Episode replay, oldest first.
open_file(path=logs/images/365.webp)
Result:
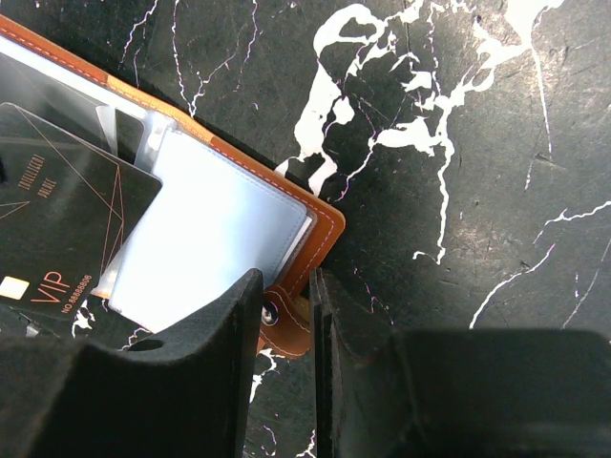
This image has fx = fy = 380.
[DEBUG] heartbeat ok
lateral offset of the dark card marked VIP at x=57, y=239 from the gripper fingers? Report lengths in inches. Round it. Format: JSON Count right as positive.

{"right_in": -4}

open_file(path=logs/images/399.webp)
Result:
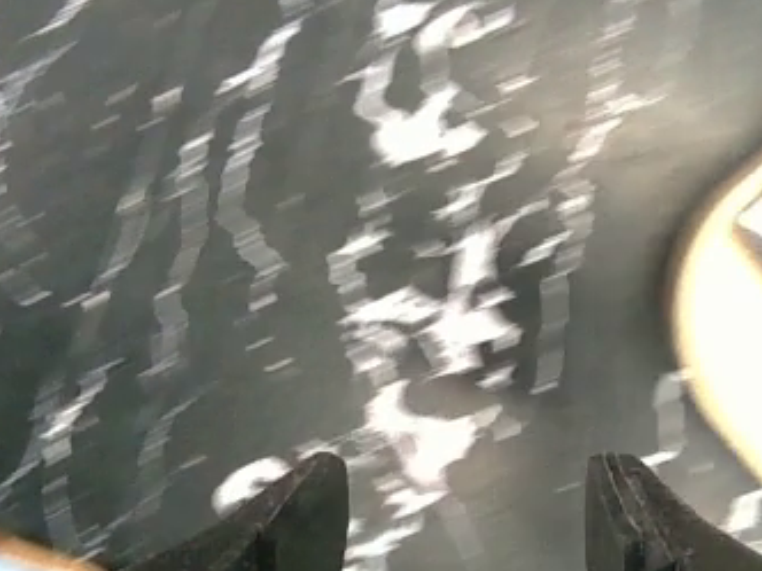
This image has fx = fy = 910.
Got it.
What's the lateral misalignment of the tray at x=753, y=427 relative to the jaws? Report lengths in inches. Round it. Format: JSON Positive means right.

{"right_in": 3}

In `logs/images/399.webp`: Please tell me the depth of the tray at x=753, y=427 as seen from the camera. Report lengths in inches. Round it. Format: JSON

{"result_in": 10}

